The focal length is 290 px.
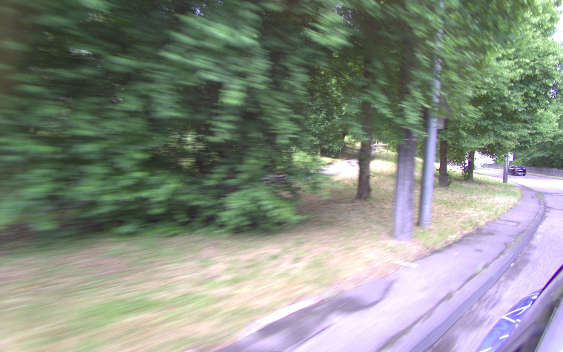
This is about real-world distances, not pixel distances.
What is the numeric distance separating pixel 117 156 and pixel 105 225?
1.81m

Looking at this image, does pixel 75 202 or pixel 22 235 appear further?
pixel 22 235

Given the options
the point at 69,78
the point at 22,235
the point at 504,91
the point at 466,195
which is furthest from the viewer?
the point at 466,195

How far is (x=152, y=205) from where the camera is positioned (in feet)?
15.0

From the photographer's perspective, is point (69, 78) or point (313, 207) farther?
point (313, 207)

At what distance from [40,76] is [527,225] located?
11.0 meters

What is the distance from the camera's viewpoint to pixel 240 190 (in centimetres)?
449

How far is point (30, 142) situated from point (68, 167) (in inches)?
44.8

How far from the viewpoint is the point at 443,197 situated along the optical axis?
12.2 meters

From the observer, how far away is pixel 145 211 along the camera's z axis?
4.84 meters

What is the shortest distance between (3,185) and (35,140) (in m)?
0.64

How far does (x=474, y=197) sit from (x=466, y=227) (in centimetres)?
759

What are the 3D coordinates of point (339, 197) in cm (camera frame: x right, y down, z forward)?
(226, 88, 1065)

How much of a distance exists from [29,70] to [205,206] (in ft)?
10.1

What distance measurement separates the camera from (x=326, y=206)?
8.60 m

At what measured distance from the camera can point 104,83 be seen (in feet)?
13.6

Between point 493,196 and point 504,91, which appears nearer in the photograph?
point 504,91

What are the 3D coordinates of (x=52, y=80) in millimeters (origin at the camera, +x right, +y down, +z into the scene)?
(-3145, -1233, 4058)

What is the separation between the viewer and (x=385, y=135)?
511 cm

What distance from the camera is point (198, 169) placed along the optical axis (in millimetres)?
6065

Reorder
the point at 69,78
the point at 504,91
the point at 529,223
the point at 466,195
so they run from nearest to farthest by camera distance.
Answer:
the point at 69,78 < the point at 529,223 < the point at 504,91 < the point at 466,195

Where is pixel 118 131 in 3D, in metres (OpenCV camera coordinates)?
(-2.14, -0.54, 3.93)

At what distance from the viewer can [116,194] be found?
4.09 meters
